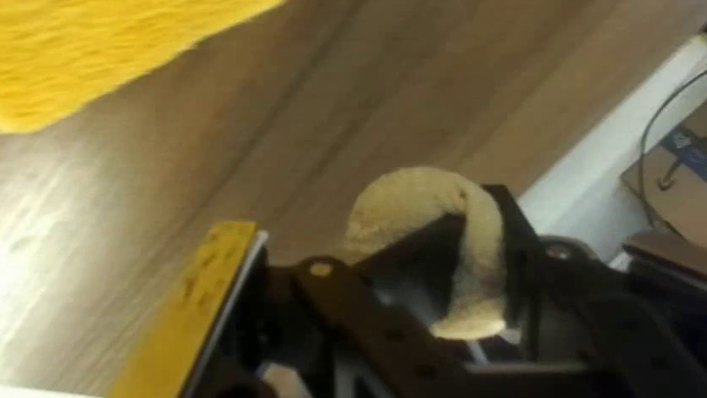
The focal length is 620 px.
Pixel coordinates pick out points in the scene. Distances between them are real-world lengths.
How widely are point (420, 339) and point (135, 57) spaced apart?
15.0 centimetres

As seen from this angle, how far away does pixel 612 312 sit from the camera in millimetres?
100

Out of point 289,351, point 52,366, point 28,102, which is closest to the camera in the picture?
point 289,351

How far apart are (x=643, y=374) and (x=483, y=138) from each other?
0.207 meters

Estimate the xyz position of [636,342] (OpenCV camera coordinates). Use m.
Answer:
(0.042, 0.021, 0.092)

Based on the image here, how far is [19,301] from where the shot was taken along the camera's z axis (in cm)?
26.5

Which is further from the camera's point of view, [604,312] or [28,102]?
[28,102]

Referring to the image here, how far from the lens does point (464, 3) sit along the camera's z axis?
0.232m

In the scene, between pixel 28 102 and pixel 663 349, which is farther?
pixel 28 102

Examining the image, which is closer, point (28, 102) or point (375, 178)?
point (28, 102)

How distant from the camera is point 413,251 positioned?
0.136 meters

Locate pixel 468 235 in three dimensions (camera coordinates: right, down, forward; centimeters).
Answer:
(2.7, 0.9, 14.5)

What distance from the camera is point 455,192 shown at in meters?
0.152

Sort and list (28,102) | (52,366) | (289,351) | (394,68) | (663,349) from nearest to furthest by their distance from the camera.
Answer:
(663,349) < (289,351) < (28,102) < (394,68) < (52,366)

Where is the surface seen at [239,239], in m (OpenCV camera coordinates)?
(-0.024, 0.008, 0.135)

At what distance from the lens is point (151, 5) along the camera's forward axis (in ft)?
0.634

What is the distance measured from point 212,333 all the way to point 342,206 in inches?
7.15

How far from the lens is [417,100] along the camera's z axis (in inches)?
10.12

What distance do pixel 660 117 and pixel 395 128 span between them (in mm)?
1399

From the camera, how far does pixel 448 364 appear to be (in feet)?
0.302

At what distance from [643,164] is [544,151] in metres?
1.319

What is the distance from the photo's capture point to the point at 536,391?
87mm

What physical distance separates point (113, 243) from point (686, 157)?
1.450 meters
